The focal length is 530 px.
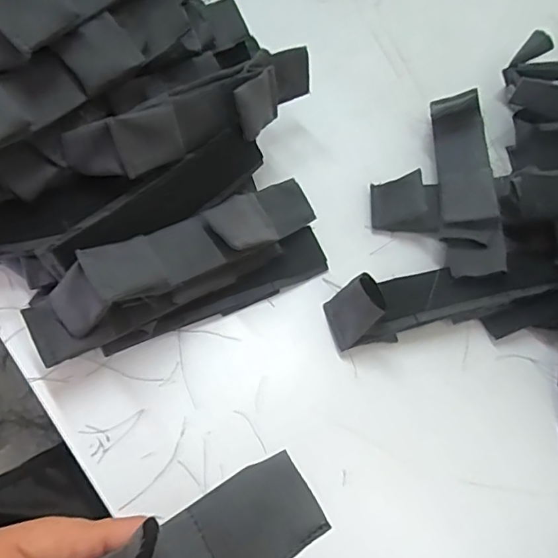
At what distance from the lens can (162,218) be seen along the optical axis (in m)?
0.413

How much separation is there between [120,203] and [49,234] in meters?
0.060

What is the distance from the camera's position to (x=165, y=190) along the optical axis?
410 mm

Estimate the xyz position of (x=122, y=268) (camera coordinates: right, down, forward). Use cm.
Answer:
(-10.8, -0.8, 36.4)

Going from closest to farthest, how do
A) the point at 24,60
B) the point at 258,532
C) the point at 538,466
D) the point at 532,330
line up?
1. the point at 258,532
2. the point at 24,60
3. the point at 538,466
4. the point at 532,330

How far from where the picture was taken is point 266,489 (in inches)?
9.90

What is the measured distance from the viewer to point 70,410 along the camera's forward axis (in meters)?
0.395

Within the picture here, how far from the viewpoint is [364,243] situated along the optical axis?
1.566ft

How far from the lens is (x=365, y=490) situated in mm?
390

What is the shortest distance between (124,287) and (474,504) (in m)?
0.302

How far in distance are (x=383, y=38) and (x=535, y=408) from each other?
41.1 cm

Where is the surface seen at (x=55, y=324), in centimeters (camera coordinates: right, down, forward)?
(-16.0, 3.3, 37.9)

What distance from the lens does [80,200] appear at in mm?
409

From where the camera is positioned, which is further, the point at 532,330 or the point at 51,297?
the point at 532,330

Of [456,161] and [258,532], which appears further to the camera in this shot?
[456,161]

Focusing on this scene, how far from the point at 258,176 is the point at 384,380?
0.213 meters

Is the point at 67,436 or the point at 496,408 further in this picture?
the point at 496,408

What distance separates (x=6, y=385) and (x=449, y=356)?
106.7 cm

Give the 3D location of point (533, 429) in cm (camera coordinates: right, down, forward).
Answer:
(20.3, 12.0, 42.2)

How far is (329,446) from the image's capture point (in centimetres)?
39.9

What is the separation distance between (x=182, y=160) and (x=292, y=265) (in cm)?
12.3

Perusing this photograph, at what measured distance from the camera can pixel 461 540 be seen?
0.381m

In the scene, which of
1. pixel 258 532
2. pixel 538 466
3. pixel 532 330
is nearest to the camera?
pixel 258 532
